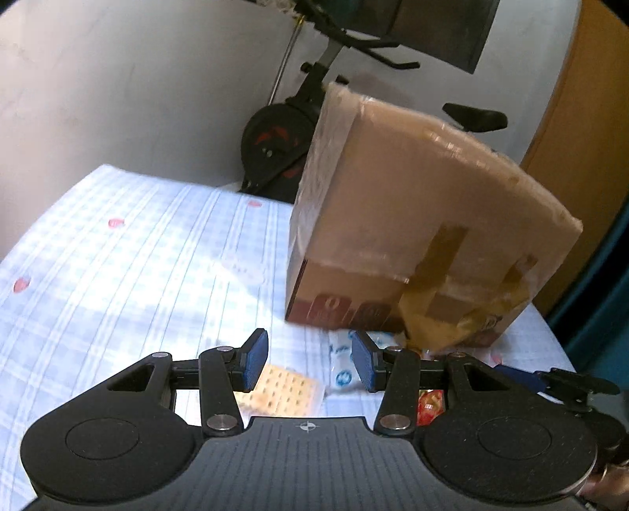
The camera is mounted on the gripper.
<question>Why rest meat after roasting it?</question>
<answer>Resting lets the juices settle so the meat stays moist when cut.</answer>
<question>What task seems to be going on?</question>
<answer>The gripper seems to be handling small packaged items beside a box.</answer>
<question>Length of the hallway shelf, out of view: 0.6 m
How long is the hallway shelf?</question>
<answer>It is 0.6 m long.</answer>
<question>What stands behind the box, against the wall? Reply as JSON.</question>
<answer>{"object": "exercise bike"}</answer>
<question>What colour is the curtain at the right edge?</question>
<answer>The curtain is dark teal.</answer>
<question>Is the cracker pack seen at (x=282, y=389) more remote from the camera than the checked cloth seen at (x=117, y=283)? True or false?</question>
<answer>False.</answer>
